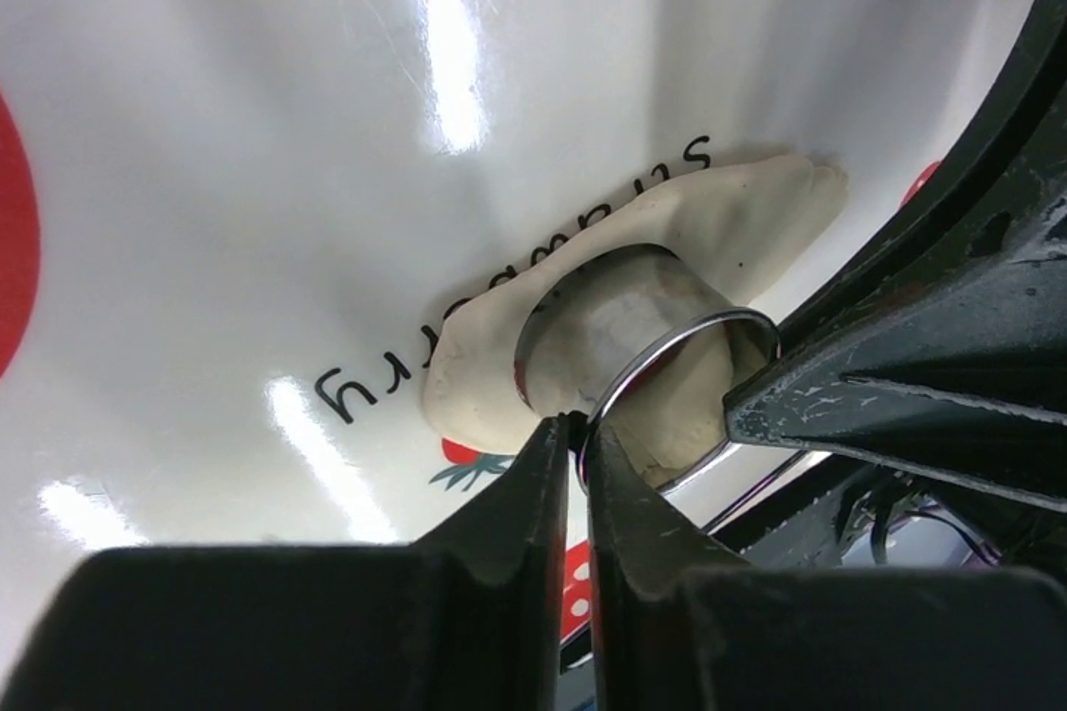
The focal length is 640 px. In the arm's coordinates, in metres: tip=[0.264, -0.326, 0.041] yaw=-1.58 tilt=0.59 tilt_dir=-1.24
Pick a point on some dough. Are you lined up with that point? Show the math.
Dough: at (738, 218)
Going straight down, the gripper lands at: (542, 404)
Error right in the picture ~ 0.063 m
Error up in the picture ~ 0.032 m
Picture right, in the arm's axes = (cos(yaw), sin(yaw)) = (cos(-1.58), sin(-1.58)) = (-0.009, -1.000)
Picture up, in the arm's axes = (-sin(yaw), cos(yaw)) = (1.000, -0.009)
Move = error right * picture right + error up * picture up = 0.063 * (-0.009, -1.000) + 0.032 * (1.000, -0.009) = (0.031, -0.063) m
New position = tip + move = (0.264, -0.326) + (0.031, -0.063) = (0.295, -0.389) m
Length of the move = sqrt(0.031**2 + (-0.063)**2) = 0.070 m
Lined up (within 0.02 m)? 0.070 >= 0.02, so no
